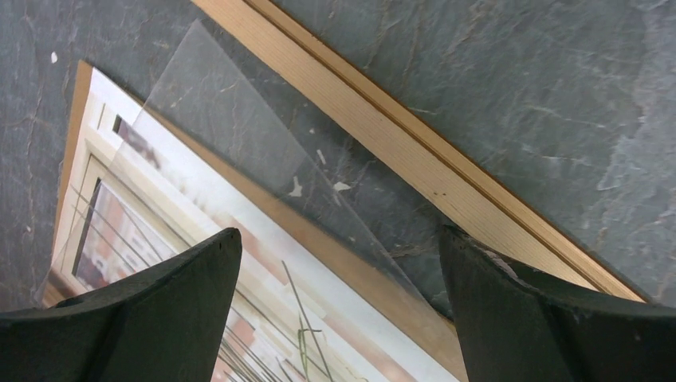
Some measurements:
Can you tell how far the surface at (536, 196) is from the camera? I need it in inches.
around 5.3 inches
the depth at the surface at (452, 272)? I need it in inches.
around 5.2 inches
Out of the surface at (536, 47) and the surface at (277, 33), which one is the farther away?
the surface at (277, 33)
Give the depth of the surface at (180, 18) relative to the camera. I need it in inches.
around 7.2 inches
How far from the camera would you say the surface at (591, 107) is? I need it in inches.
around 4.8 inches
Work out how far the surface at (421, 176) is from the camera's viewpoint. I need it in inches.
around 5.9 inches
